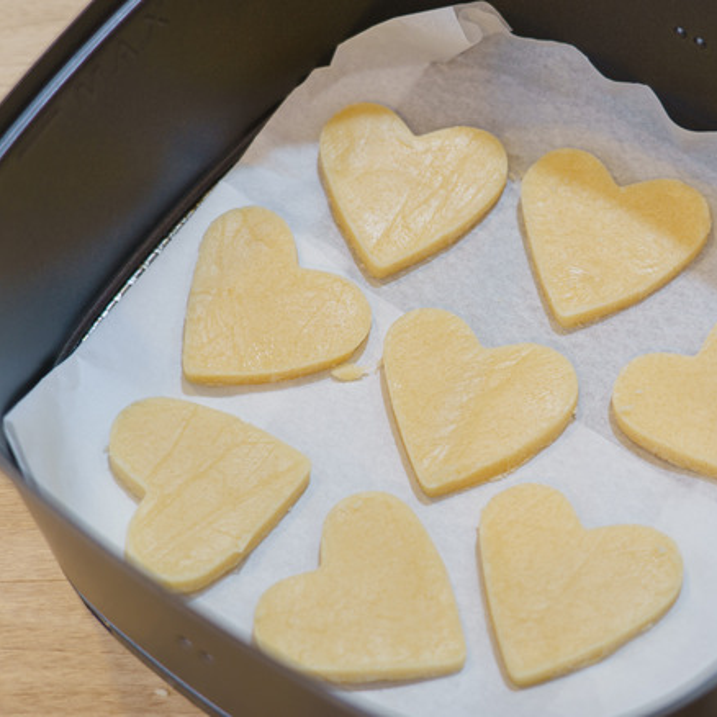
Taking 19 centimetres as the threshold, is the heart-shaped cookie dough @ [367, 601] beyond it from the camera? Yes.
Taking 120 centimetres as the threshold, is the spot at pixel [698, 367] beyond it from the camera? No.
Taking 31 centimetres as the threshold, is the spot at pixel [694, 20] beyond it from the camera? Yes.
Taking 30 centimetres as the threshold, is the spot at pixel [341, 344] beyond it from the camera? Yes.
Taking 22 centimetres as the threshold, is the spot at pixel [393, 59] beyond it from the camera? Yes.
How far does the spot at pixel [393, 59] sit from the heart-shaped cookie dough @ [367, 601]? ~16.7 centimetres
